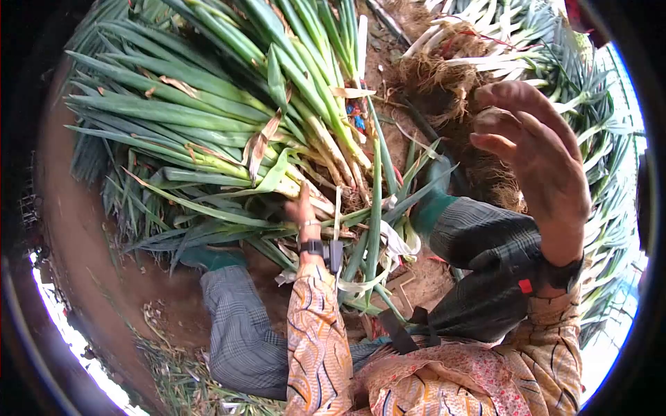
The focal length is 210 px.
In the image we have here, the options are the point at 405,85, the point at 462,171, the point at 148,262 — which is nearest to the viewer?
the point at 405,85

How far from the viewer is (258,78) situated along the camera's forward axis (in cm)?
34.1

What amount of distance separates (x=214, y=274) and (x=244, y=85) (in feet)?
1.616

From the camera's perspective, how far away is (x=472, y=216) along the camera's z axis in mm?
321

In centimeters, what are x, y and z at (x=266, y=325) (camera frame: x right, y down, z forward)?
(-14.9, 29.5, 43.8)

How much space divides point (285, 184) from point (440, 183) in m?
0.411

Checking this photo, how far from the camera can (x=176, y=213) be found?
53.7 cm

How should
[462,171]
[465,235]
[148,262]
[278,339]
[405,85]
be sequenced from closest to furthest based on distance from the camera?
[465,235], [278,339], [405,85], [462,171], [148,262]

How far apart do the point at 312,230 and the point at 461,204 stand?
0.314 metres

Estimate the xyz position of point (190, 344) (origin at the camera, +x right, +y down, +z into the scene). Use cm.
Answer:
(-81.3, 83.0, 84.5)

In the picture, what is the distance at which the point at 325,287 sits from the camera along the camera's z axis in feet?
1.181

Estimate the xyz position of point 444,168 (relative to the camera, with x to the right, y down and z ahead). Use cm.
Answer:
(33.5, -10.0, 54.5)

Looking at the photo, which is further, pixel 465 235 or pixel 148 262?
pixel 148 262

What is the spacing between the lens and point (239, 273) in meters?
0.558

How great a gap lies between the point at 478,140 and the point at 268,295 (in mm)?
831

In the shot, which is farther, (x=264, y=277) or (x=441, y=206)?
(x=264, y=277)

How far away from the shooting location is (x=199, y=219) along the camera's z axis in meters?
0.542

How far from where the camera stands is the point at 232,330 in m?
0.360

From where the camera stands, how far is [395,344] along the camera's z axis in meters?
0.311

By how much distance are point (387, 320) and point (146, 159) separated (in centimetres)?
65.3

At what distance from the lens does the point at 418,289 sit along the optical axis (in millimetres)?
678

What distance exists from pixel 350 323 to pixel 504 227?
0.696 meters

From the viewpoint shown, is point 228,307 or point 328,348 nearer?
point 328,348
